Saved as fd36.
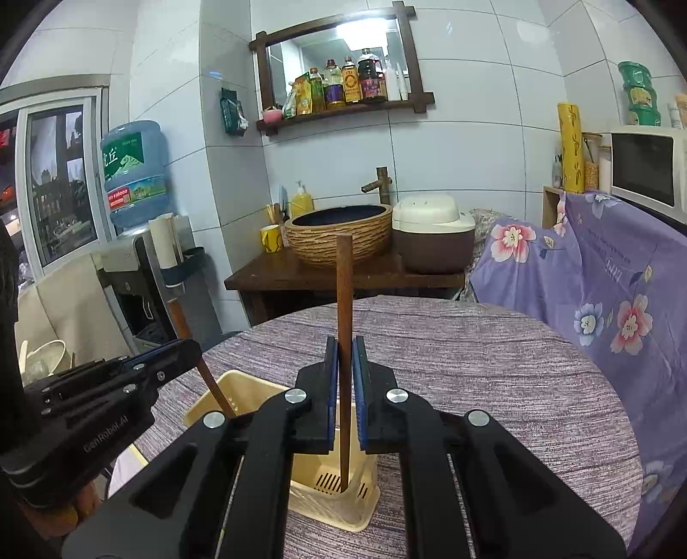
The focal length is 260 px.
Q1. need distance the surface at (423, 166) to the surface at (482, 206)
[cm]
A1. It comes to 31.1 centimetres.

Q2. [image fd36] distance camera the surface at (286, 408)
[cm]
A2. Depth: 6.7 centimetres.

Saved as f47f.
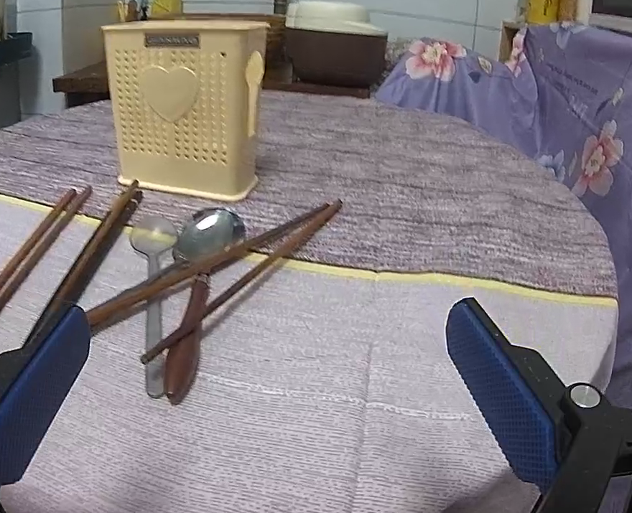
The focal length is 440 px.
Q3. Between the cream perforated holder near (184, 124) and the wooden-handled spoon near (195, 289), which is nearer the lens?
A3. Looks like the wooden-handled spoon.

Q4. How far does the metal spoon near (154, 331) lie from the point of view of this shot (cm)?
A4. Close to 23.6 centimetres.

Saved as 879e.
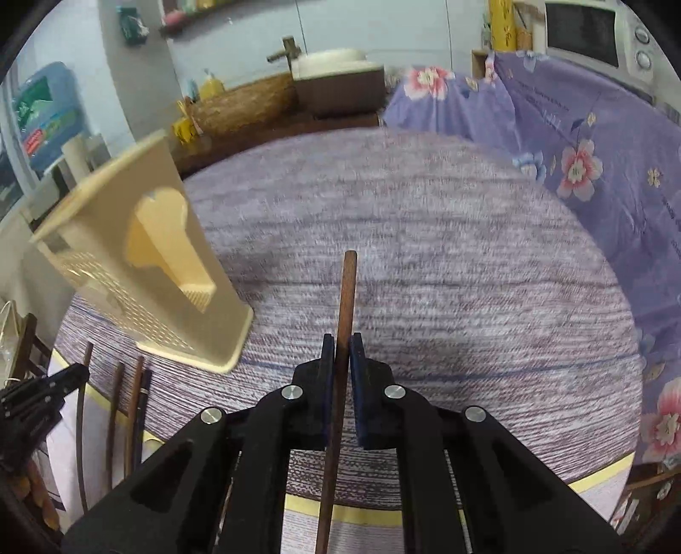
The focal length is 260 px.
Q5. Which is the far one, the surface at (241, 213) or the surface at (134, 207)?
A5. Farther: the surface at (241, 213)

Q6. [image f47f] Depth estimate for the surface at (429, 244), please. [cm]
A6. Approximately 34.8 centimetres.

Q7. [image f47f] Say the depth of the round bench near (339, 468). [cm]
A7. Roughly 17.3 centimetres from the viewpoint.

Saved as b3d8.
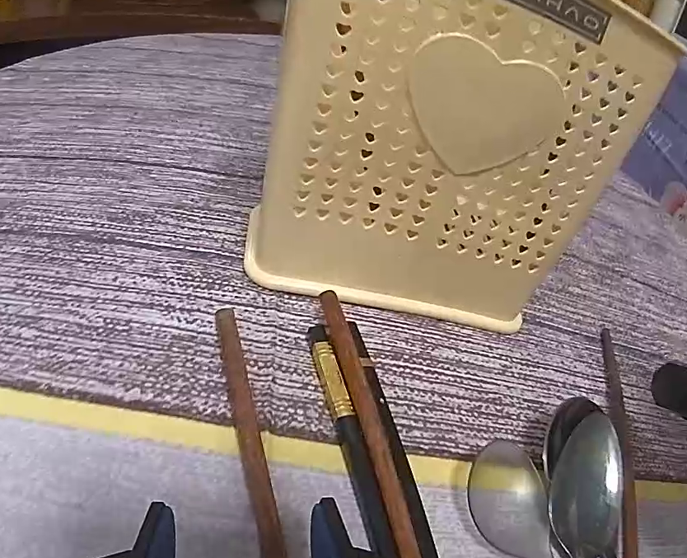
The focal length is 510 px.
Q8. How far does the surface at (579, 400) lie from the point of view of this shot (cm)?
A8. Its depth is about 18.0 centimetres.

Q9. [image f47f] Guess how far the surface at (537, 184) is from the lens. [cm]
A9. The depth is 47.0 centimetres.

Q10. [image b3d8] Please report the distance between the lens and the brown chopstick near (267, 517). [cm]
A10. Looks like 13.1 centimetres.

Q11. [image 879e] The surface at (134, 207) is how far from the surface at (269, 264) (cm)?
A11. Best guess: 15.9 centimetres.

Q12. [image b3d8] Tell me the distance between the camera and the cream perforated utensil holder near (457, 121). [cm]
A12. Looks like 16.3 centimetres.

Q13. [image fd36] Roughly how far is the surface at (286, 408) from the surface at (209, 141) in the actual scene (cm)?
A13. I'd say 98.5 centimetres.

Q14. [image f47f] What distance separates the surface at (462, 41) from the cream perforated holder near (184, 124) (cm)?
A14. Just about 123.9 centimetres.

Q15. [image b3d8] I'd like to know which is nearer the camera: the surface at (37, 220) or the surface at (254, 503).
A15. The surface at (254, 503), it seems.

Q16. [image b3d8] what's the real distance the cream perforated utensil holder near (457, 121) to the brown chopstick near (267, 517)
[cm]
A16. It comes to 13.9 centimetres.

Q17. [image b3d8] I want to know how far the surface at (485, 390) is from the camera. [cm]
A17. Estimated at 19.9 centimetres.

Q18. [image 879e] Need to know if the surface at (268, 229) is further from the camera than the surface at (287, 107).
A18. nope

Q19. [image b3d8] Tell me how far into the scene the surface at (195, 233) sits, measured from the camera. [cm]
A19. Approximately 22.4 centimetres.

